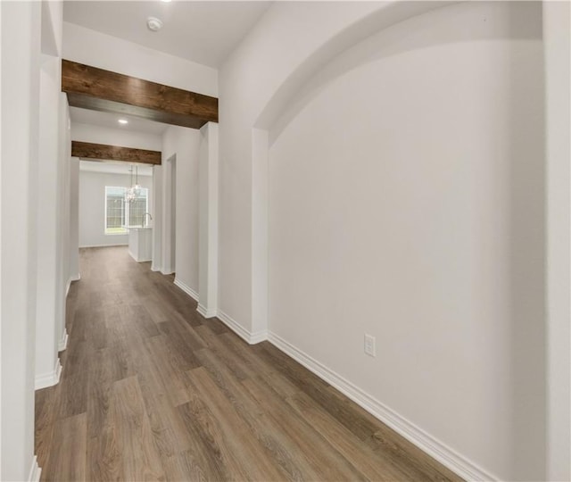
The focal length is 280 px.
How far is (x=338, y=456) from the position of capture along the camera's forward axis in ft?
4.99

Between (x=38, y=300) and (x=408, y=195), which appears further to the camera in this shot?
(x=38, y=300)

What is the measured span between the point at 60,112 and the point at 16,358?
1970 millimetres

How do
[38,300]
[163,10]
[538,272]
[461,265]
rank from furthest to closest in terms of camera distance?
[163,10], [38,300], [461,265], [538,272]

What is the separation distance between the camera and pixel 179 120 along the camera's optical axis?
137 inches

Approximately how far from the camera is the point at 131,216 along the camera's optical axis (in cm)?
1127

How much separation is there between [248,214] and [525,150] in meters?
2.18

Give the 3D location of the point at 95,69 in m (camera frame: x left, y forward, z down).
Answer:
(1.88, 2.81, -1.70)

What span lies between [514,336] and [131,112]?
12.6ft

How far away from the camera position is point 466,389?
1.43m

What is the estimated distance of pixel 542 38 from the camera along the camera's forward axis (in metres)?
1.07

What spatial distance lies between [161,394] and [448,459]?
1.82 metres

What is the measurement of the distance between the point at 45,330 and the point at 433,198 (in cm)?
277

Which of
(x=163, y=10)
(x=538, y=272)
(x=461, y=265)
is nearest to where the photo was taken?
(x=538, y=272)

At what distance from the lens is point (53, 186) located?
2.16 metres

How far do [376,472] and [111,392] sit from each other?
5.98 ft

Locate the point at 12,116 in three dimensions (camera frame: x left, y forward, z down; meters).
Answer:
(1.08, 1.12, -0.49)

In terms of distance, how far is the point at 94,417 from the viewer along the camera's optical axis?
179cm

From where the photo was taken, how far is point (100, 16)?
2.63 metres

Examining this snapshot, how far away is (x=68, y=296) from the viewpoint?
4.25m

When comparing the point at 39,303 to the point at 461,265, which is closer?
the point at 461,265

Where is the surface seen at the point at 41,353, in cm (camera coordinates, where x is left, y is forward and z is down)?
(180, 210, 83)

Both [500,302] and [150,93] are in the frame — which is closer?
[500,302]
